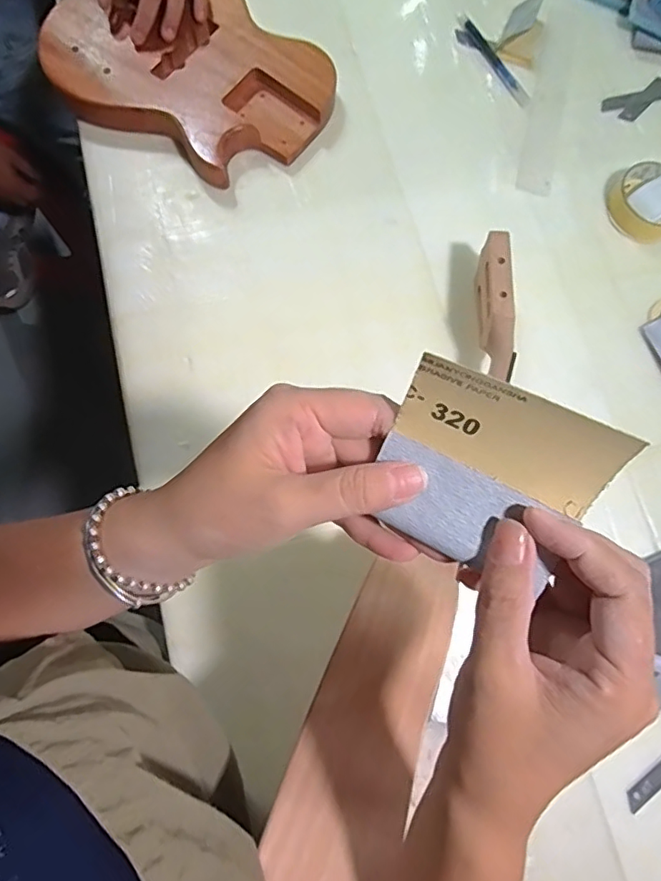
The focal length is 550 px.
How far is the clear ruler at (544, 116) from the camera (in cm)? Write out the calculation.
Opposite edges: (555, 55), (531, 193)
Real size: about 16.1 cm
Size in the image = sqrt((555 - 531)^2 + (193 - 55)^2) = 140 px
Distance = focal length * real size / size in the image = 550 * 16.1 / 140 = 63.2 cm
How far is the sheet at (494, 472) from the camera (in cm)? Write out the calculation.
Opposite edges: (419, 359), (641, 451)
Real size: about 9.0 cm
Size in the image = sqrt((641 - 419)^2 + (451 - 359)^2) = 240 px
Distance = focal length * real size / size in the image = 550 * 9.0 / 240 = 20.6 cm
